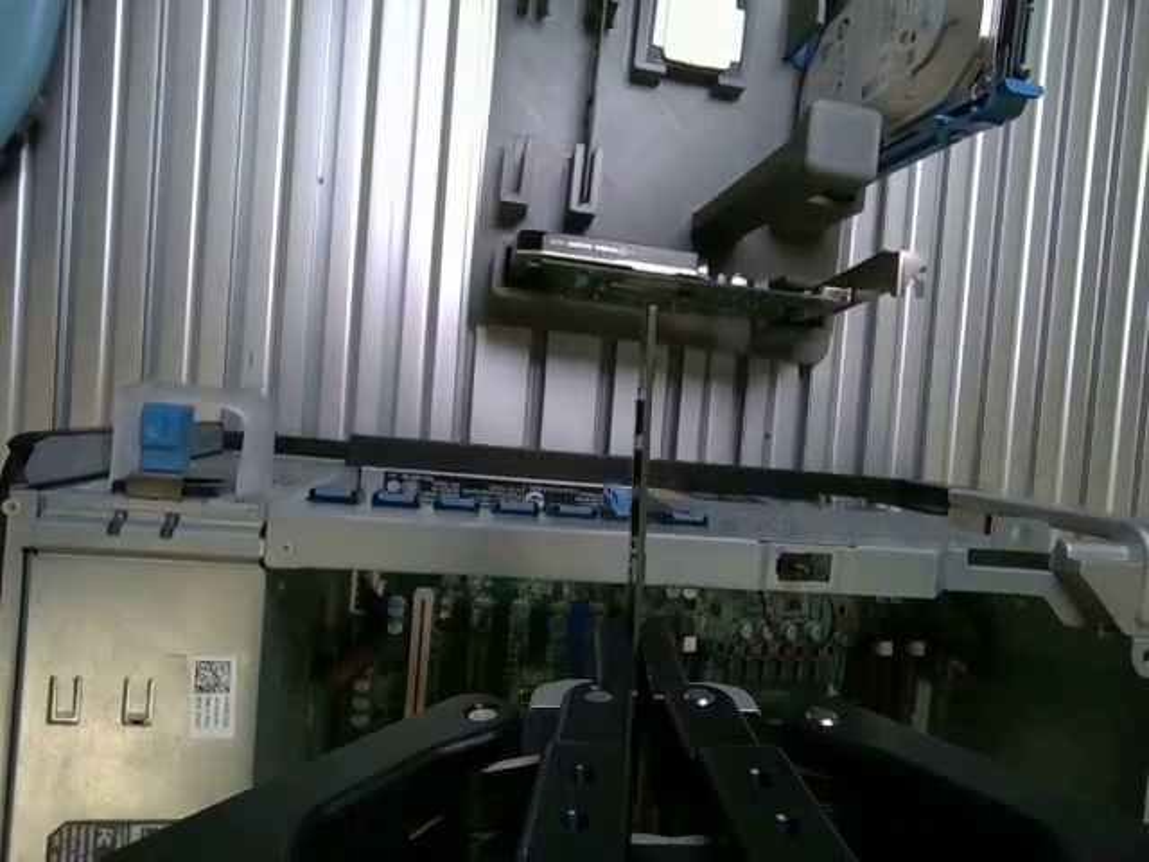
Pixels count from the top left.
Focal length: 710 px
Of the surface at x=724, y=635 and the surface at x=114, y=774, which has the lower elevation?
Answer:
It's the surface at x=724, y=635.
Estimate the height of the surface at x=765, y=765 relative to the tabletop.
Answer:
It's 12.2 inches up.
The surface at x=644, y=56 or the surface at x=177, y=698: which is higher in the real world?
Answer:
The surface at x=177, y=698 is higher.
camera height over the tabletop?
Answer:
The camera is at 15.3 inches.
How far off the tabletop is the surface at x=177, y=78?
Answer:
Its height is 0.0 inches.
